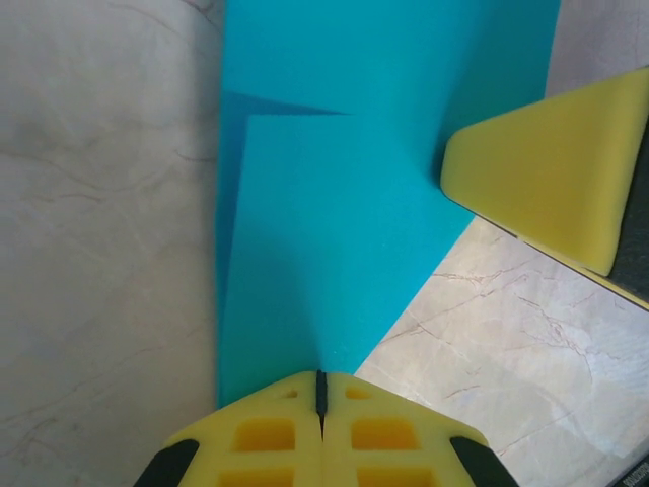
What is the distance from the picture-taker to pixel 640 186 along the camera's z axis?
0.213 ft

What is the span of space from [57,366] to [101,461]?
21 millimetres

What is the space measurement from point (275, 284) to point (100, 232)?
33 mm

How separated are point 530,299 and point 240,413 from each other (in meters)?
0.12

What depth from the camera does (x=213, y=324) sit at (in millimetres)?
76

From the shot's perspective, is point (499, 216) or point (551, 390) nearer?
point (499, 216)

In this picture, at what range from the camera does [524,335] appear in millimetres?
149

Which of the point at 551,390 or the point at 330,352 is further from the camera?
the point at 551,390

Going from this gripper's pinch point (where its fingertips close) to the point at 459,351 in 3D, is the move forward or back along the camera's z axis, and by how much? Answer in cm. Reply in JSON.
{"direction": "forward", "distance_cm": 3.3}

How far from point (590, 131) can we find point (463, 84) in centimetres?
3.5

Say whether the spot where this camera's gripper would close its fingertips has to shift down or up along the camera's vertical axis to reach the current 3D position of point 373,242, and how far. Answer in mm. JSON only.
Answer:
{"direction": "up", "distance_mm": 36}

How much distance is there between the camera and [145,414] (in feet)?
0.24

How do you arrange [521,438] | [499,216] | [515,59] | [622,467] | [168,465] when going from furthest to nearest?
[622,467] → [521,438] → [515,59] → [499,216] → [168,465]

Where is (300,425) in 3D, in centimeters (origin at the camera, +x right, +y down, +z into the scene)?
(-0.3, 3.1, 6.7)

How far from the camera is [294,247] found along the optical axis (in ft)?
0.26

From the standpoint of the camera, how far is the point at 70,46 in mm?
53

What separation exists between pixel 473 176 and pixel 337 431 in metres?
0.06

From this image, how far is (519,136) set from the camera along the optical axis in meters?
0.08

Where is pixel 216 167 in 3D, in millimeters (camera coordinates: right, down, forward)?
(-17, -13, 68)

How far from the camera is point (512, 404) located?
0.16 meters

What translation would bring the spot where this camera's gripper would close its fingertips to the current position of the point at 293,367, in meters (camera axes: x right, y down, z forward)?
(-0.006, -0.008, -0.005)

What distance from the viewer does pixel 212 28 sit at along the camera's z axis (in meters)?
0.06

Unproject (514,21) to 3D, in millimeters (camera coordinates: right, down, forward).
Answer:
(49, -56, 99)

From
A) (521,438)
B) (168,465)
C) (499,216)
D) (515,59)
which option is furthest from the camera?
(521,438)

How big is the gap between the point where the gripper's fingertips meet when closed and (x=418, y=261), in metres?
0.04

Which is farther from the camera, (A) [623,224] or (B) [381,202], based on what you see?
(B) [381,202]

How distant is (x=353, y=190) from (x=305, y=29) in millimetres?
32
